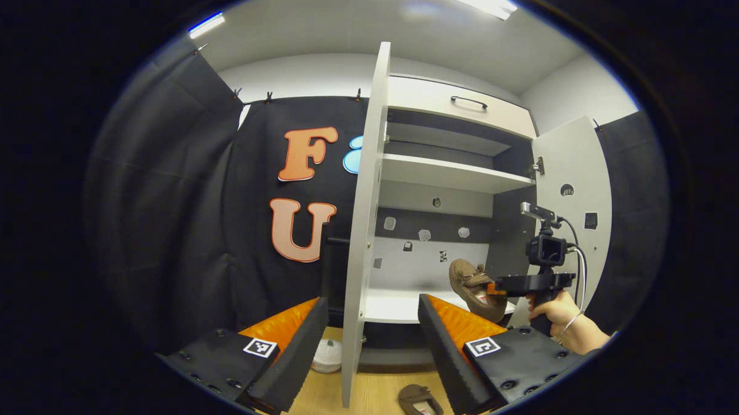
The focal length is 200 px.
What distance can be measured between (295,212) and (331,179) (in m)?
0.254

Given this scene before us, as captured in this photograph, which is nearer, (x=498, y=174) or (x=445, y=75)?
(x=498, y=174)

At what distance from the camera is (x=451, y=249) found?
721 millimetres

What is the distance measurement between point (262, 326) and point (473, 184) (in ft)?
2.366

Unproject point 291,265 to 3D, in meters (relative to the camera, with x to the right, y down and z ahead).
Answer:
(-0.392, 0.326, 0.884)

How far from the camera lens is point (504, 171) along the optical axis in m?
0.661

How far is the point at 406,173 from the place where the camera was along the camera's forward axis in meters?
0.608

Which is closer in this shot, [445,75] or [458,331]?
[458,331]

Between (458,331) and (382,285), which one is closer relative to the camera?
(458,331)

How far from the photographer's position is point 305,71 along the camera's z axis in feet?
3.931

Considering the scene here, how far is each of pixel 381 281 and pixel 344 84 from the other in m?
1.465

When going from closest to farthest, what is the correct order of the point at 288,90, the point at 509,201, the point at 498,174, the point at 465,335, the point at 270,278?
the point at 465,335 → the point at 498,174 → the point at 509,201 → the point at 270,278 → the point at 288,90

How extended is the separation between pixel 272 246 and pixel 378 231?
57.3 cm

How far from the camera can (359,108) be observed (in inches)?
41.50

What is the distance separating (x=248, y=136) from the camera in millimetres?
954

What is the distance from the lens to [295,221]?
0.895m

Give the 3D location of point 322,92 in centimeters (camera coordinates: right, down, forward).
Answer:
(-34.3, -95.4, 115.8)

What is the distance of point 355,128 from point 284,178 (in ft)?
1.633

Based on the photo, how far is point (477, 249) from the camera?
72.6cm

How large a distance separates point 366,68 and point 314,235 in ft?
5.058

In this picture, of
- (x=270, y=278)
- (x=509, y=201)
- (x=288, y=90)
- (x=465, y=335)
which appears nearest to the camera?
(x=465, y=335)

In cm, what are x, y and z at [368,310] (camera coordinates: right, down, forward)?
(-0.3, 32.8, 47.7)

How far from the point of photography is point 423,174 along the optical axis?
1.932 ft
